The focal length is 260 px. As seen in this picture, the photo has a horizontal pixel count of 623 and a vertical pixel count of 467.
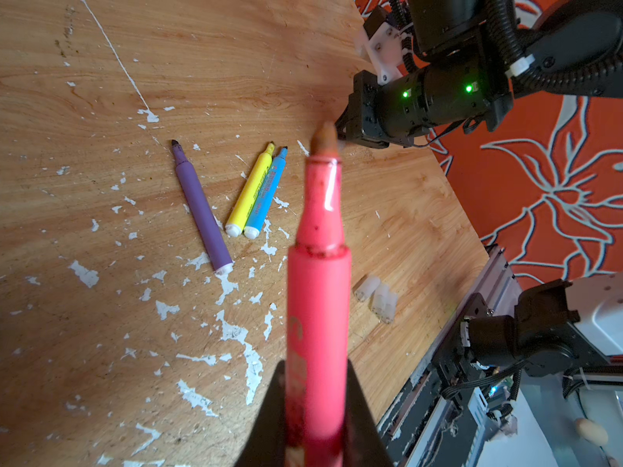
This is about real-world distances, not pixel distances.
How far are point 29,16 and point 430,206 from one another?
549 millimetres

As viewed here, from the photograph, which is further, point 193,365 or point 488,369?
point 488,369

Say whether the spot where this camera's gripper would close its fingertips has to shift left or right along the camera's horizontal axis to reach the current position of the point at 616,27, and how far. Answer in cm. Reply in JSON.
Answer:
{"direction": "right", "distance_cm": 19.3}

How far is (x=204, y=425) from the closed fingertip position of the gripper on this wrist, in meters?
0.14

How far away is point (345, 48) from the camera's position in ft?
1.66

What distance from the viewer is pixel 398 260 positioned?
0.38 meters

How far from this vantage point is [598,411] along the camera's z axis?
0.57 meters

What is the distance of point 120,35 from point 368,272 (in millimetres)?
356

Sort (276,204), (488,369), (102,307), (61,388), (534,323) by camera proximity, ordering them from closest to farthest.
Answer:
(61,388) < (102,307) < (276,204) < (534,323) < (488,369)

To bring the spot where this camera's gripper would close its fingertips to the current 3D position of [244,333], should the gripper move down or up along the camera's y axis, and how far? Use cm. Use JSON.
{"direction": "down", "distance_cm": 3.1}

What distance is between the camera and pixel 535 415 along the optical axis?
46.1 cm

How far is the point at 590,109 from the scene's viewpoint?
466 mm

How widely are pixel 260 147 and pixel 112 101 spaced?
0.457 ft

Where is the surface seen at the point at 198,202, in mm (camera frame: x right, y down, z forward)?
(-98, -26, 225)

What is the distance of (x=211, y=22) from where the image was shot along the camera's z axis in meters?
0.32

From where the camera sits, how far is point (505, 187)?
587 millimetres

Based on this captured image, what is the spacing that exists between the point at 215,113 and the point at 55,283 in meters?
0.20

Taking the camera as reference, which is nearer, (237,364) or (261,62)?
(237,364)

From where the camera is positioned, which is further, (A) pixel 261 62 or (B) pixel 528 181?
(B) pixel 528 181

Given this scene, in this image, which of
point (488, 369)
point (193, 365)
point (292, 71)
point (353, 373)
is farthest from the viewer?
point (488, 369)

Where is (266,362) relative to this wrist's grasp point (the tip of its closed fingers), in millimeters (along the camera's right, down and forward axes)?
(-37, 55, 133)

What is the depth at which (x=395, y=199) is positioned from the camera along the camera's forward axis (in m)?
0.43

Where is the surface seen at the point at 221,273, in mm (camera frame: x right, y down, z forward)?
(-77, 32, 225)

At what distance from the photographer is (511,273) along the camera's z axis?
2.032ft

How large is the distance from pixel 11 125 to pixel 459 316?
549 millimetres

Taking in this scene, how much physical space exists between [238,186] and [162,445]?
199 millimetres

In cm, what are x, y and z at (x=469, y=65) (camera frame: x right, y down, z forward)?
(13.2, -13.2, 21.7)
